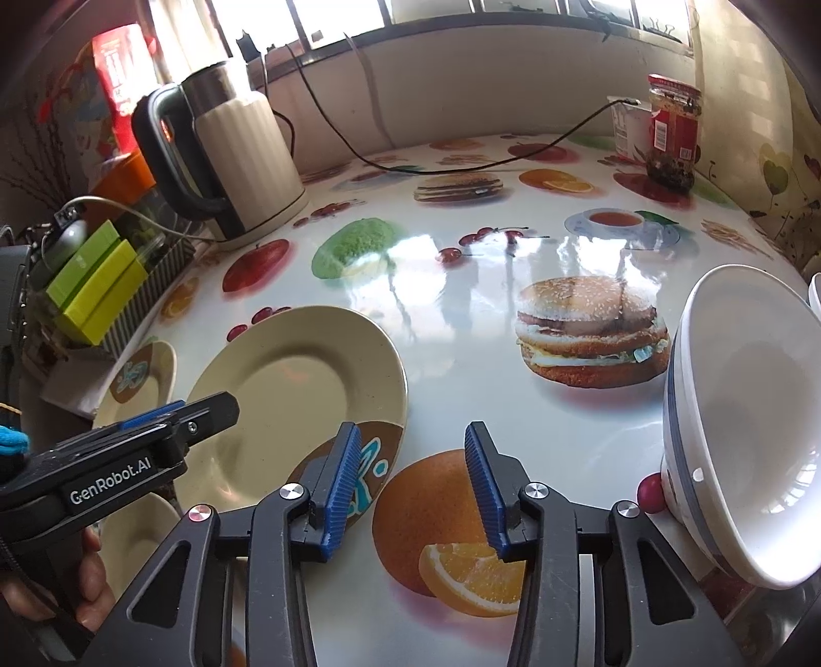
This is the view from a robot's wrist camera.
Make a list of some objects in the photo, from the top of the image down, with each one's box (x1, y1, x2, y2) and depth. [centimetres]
1. electric kettle: [132, 58, 308, 250]; 23.8 cm
2. beige plate: [174, 306, 407, 520]; 17.4 cm

